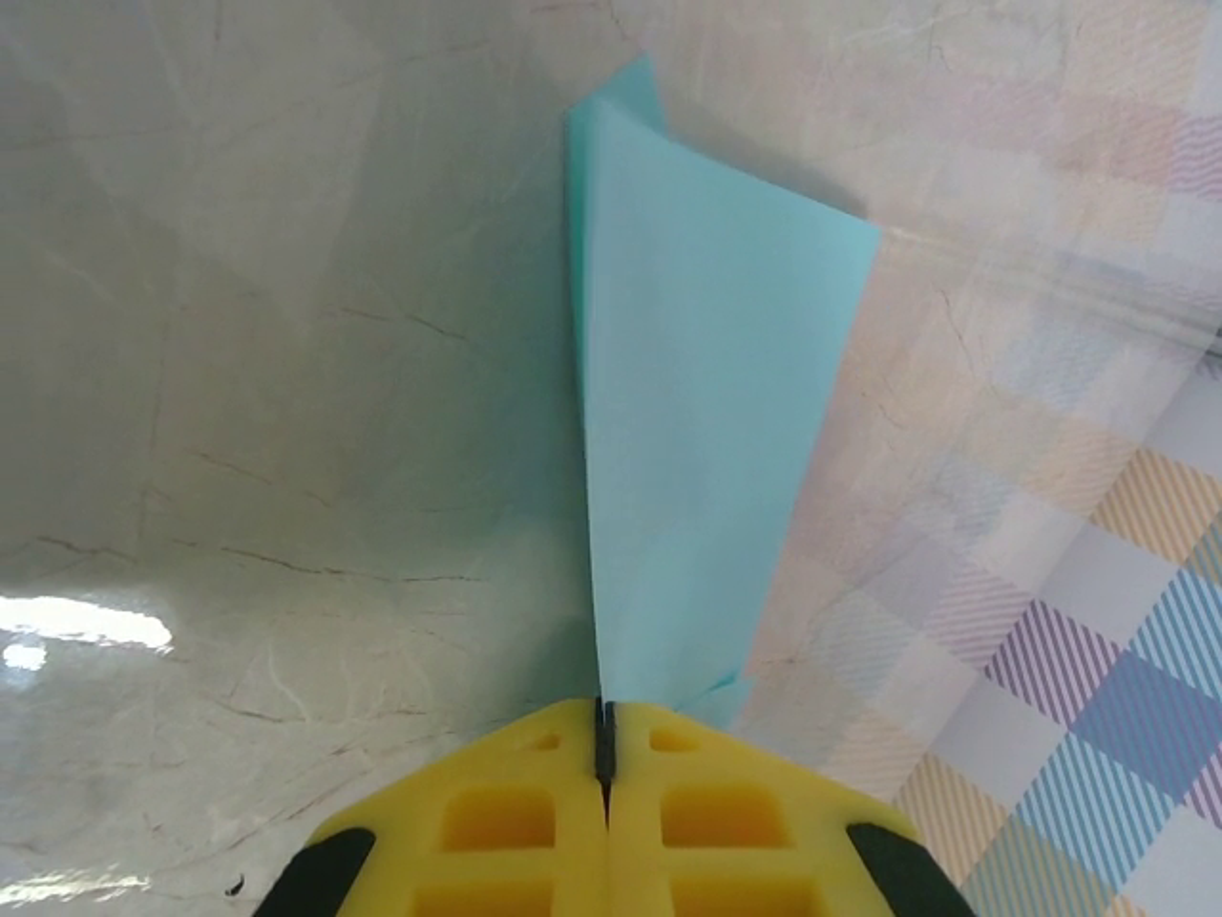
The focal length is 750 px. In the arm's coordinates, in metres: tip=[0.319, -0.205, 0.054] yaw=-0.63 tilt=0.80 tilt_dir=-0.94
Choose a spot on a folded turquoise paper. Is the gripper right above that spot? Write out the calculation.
Folded turquoise paper: pixel (697, 402)
Going straight down, the gripper lands at: (437, 588)
Gap right in the image ~ 0.055 m
Gap up in the image ~ 0.009 m
Image right, in the arm's axes = (cos(yaw), sin(yaw)) = (cos(-0.63), sin(-0.63)) = (0.808, -0.589)
Image up, in the arm's axes = (-sin(yaw), cos(yaw)) = (0.589, 0.808)
Move = gap right * image right + gap up * image up = 0.055 * (0.808, -0.589) + 0.009 * (0.589, 0.808) = (0.050, -0.025) m
New position = tip + move = (0.319, -0.205) + (0.050, -0.025) = (0.369, -0.230) m
Length of the move = sqrt(0.050**2 + (-0.025)**2) = 0.056 m
Lined up (within 0.02 m)? 0.056 >= 0.02, so no
